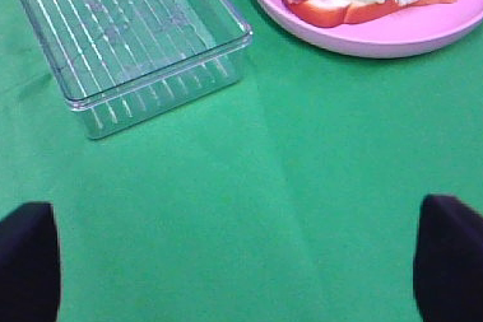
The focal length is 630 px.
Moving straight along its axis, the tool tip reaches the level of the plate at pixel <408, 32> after 14.5in.
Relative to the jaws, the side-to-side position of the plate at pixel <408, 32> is 5.6in to the right.
